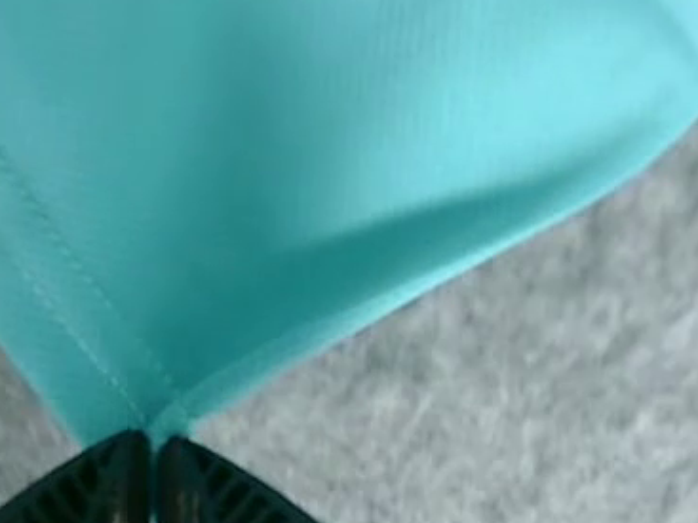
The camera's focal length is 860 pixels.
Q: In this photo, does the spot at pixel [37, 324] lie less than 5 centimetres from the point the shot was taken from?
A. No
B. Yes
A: A
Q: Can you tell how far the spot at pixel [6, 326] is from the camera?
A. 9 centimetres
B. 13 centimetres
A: B
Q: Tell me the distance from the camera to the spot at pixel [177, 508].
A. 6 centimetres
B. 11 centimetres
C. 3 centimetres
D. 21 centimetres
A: B
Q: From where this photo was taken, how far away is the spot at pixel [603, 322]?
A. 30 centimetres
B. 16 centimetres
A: B
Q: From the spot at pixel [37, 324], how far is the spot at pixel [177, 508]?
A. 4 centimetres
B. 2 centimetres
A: A
